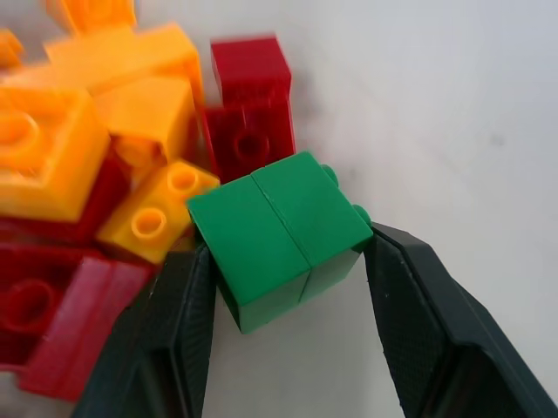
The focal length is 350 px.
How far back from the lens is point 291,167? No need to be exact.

10 cm

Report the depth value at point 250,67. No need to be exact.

13 cm

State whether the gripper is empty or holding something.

Holding something

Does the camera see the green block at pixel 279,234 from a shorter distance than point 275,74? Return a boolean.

true

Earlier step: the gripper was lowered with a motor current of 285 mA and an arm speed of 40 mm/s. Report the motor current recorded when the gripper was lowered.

285 mA

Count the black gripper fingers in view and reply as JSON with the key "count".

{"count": 2}

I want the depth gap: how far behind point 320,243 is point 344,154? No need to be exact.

6 cm

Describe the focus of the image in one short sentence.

The bricks near the middle are fairly sharp, while those at the left edge are blurry.

